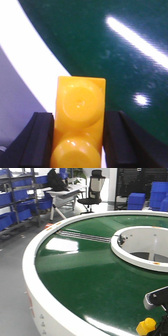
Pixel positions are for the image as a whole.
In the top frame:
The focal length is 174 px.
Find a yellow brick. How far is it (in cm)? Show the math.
Pixel: (79, 115)
Edges: (54, 121), (103, 124)
Size in pixels = √((103 - 54)² + (124 - 121)²) = 49 px
Actual size ≈ 2.9 cm
Depth = focal length × actual size / size in pixels = 174 × 2.9 / 49 = 10.3 cm
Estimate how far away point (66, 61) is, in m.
0.340
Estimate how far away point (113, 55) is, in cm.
33.9
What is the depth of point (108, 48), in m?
0.343
